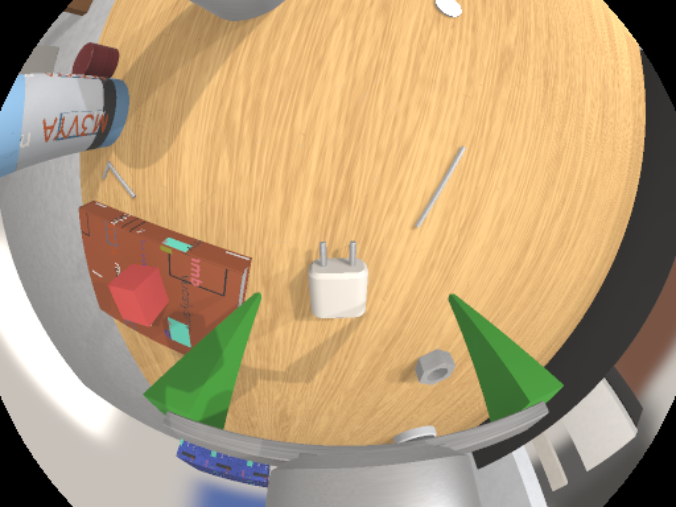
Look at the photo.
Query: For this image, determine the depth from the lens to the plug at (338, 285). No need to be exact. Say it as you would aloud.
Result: Fourteen centimetres
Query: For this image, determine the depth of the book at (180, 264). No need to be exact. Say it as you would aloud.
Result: Fourteen centimetres
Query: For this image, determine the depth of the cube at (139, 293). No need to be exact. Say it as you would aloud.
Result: Eleven centimetres
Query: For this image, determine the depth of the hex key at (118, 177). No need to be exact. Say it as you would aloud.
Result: Twelve centimetres
